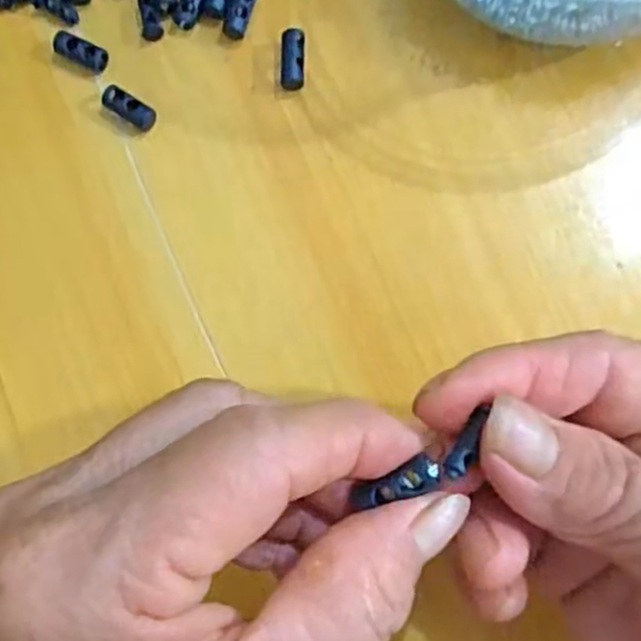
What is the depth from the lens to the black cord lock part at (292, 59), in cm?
24.3
